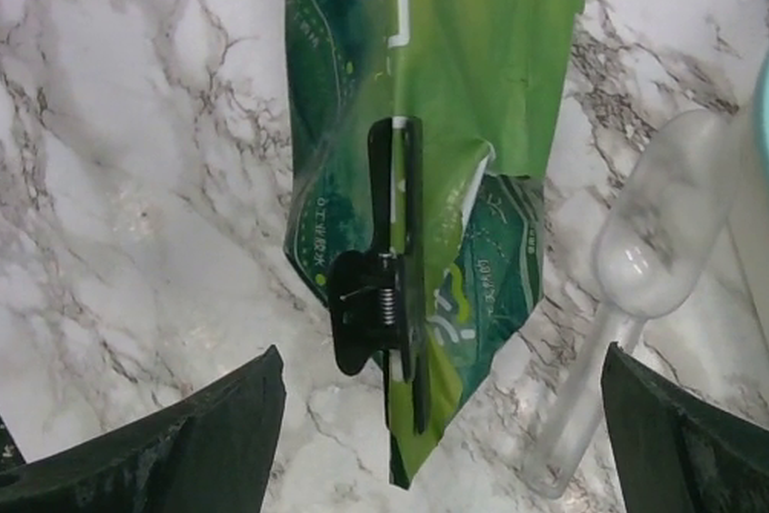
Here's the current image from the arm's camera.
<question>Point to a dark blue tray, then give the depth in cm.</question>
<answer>Not in this picture</answer>
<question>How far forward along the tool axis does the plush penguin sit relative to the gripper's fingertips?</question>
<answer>Plush penguin not found</answer>
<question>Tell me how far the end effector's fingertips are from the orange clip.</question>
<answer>Orange clip not found</answer>
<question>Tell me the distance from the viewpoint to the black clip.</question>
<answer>Around 17.0 centimeters</answer>
